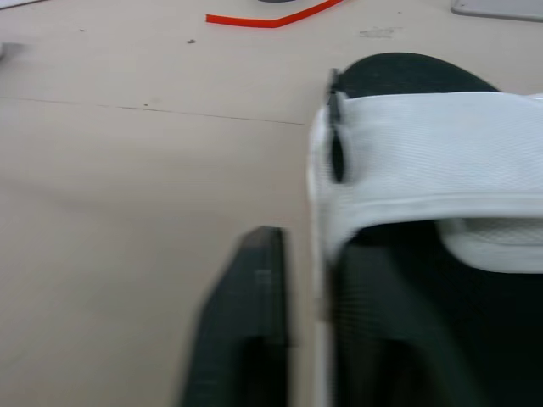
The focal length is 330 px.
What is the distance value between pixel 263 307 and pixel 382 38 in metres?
0.260

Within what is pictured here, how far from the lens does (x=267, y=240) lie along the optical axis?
7.9cm

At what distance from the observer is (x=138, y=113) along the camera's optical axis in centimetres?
23.3

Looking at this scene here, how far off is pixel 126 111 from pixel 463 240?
226mm

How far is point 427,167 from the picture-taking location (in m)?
0.099

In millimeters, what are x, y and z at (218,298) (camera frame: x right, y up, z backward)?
(-11, -18, -64)

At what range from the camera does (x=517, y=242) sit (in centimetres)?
9.5

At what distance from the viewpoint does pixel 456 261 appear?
0.095 meters

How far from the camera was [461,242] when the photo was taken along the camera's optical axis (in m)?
0.096

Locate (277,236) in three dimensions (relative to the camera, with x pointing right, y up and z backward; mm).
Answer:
(1, -8, -82)

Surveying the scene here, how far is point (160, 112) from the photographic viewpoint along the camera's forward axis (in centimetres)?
23.1

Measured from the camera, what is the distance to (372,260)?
0.233 ft

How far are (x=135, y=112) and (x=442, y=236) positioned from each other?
21.5 centimetres

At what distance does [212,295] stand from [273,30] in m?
0.272

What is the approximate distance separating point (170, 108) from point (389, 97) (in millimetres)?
159

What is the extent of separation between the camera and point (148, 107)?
23.5 centimetres

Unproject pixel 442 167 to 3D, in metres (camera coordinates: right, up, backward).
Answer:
(0.051, 0.011, -0.099)
